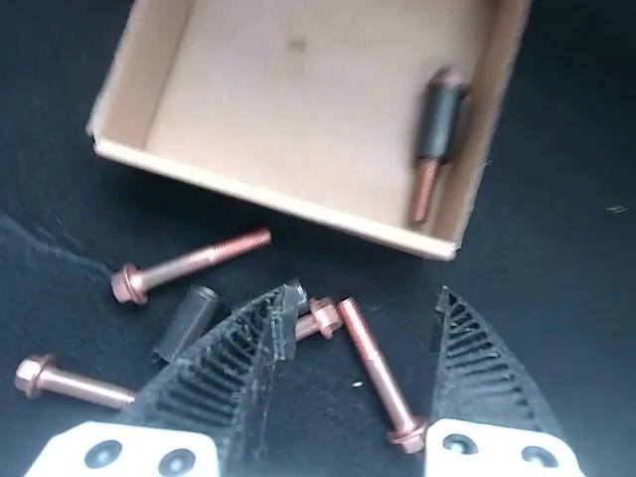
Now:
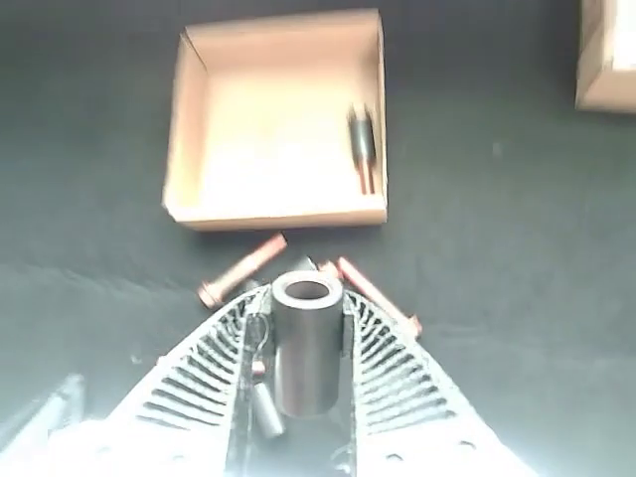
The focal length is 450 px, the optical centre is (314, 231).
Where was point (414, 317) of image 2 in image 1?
[423, 418]
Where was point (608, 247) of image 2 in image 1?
out of view
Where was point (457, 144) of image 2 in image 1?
[567, 183]
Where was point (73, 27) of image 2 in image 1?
out of view
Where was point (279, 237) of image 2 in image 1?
[265, 234]
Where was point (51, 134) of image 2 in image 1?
out of view
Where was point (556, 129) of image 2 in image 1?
out of view
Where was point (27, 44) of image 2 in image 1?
out of view
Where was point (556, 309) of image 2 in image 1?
[601, 456]
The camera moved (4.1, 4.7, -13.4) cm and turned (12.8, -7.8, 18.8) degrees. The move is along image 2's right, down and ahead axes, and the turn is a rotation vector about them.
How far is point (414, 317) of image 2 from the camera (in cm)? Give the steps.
In image 1: (423, 418)
Lens distortion: small
With the camera's turn undone = (423, 418) rotated by (-12.8, 7.8, -18.8) degrees = (592, 496)
Shift in y = 496 - 317 = 179 px
Pixels from centre = 496 - 231 = 265 px
Depth = (focal length * move down - pixels from centre * move ahead) / shift = (450 * 4.7 - 265 * (-13.4)) / 179 = (2115 - (-3551)) / 179 = 5666 / 179 = 31.7 cm
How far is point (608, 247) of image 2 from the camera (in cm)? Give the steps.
In image 1: out of view, so can't triangulate
Depth: about 31.3 cm
